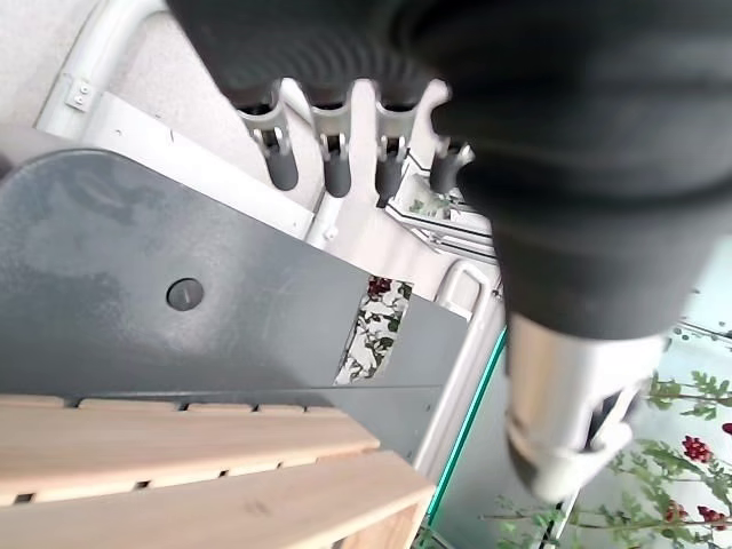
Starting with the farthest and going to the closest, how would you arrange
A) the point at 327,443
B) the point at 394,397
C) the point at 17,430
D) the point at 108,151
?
the point at 394,397, the point at 327,443, the point at 108,151, the point at 17,430

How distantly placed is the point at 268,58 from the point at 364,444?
339 millimetres

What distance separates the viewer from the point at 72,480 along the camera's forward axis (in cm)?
15.6

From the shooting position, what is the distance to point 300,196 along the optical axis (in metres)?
0.83

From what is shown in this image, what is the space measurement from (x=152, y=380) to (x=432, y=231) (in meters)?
0.98

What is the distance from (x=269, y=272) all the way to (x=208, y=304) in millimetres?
54

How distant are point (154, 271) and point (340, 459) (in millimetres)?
199

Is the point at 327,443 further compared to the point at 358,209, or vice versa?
the point at 358,209

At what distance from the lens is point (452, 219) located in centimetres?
131.8

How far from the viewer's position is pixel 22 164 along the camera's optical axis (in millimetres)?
165

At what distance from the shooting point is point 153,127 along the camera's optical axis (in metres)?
0.56

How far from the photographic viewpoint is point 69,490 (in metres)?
0.15

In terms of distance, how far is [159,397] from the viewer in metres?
0.25

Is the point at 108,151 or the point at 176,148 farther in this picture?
the point at 176,148

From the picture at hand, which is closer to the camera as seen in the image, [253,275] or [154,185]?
[154,185]

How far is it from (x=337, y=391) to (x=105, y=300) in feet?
0.86

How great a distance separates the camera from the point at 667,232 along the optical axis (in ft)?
0.16

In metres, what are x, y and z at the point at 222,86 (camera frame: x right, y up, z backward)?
(-0.037, 0.052, -0.087)

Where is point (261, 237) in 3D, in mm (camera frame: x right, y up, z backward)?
(-87, 46, -277)

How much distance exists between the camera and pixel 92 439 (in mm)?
185

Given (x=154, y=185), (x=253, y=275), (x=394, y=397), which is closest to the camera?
(x=154, y=185)

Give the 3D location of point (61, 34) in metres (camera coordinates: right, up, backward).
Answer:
(-0.401, 0.337, -0.448)

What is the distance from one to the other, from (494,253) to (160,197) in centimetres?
21.4
